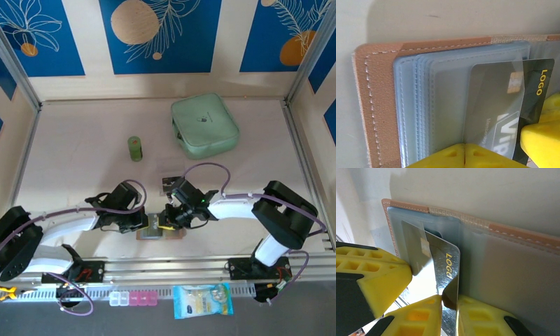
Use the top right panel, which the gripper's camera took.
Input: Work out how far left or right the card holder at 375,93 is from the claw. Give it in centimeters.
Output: 3.3 centimeters left.
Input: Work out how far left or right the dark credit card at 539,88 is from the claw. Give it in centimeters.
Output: 4.3 centimeters right.
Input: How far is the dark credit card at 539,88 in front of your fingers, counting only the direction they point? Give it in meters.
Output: About 0.030 meters.
